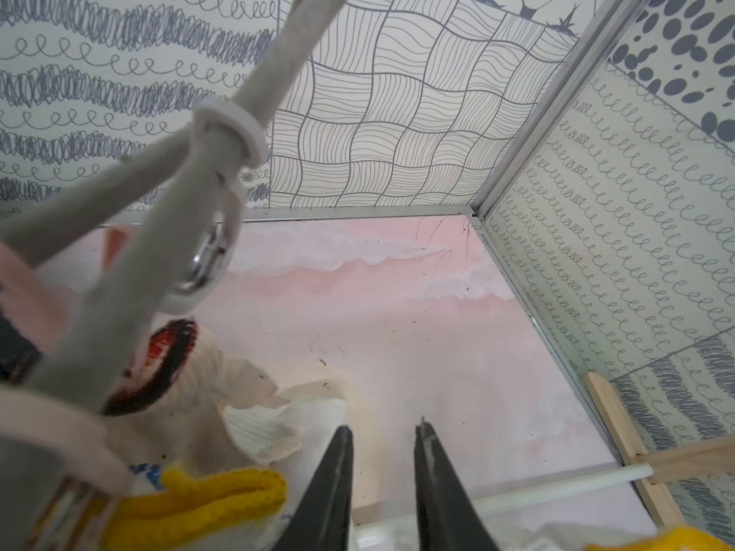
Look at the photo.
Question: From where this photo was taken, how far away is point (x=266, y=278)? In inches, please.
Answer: About 14.4 inches

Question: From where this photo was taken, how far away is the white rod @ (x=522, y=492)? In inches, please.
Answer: About 12.1 inches

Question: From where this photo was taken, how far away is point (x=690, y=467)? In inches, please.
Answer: About 12.6 inches

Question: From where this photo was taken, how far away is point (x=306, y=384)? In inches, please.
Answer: About 12.3 inches

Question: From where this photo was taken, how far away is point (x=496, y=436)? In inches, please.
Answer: About 13.1 inches

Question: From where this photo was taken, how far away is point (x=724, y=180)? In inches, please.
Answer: About 11.8 inches

